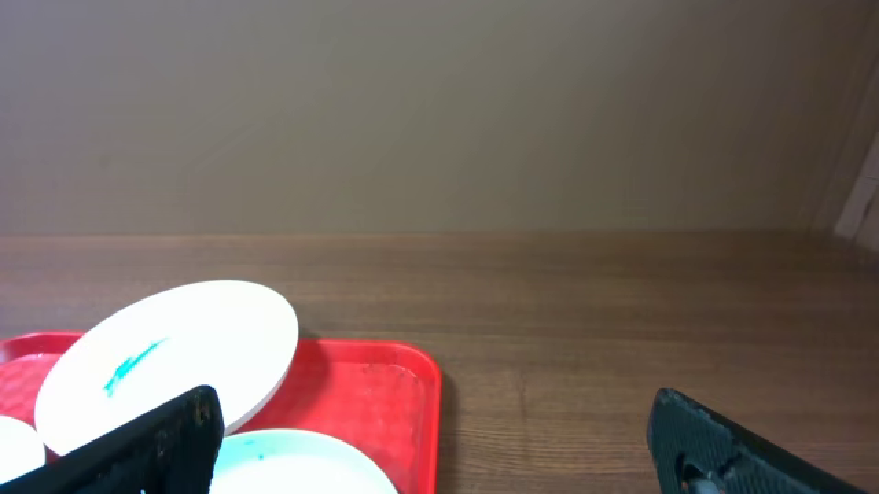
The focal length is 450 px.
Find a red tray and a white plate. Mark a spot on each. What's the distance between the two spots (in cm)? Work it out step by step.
Red tray: pixel (398, 378), depth: about 36.7 cm
White plate: pixel (173, 349), depth: about 38.3 cm
Gap across the image: about 19.7 cm
Depth gap = 38.3 - 36.7 = 1.6 cm
Total distance = sqrt(gap across the image^2 + depth gap^2) = sqrt(19.7^2 + 1.6^2) = 19.8 cm
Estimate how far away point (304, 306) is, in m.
0.47
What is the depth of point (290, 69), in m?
0.53
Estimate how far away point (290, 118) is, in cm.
56.0
